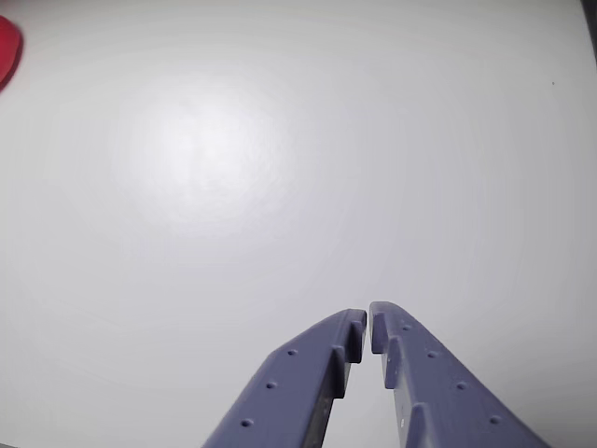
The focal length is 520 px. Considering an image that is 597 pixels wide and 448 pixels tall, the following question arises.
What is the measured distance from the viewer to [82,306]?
0.969 feet

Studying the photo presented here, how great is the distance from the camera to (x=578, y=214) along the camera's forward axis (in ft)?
1.01

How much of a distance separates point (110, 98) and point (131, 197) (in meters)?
0.07

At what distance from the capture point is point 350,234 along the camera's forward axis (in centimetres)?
30.6

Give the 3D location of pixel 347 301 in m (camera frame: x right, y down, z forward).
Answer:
(0.007, 0.048, 0.301)

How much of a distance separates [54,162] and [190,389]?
0.591ft

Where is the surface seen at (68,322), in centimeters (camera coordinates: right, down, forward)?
(-17.9, 6.8, 29.3)

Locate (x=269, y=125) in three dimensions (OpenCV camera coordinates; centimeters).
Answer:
(-4.1, -5.9, 31.1)

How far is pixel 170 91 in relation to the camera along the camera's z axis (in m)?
0.31

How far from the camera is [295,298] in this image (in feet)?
0.99

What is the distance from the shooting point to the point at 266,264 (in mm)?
302

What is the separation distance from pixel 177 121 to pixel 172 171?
32mm

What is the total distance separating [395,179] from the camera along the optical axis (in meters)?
0.31

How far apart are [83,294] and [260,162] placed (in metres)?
0.15

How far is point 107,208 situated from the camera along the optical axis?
30.3 cm

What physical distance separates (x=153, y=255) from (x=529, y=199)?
0.24 m

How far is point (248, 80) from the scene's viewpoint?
0.31m

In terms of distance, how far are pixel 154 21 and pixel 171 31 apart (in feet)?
0.06
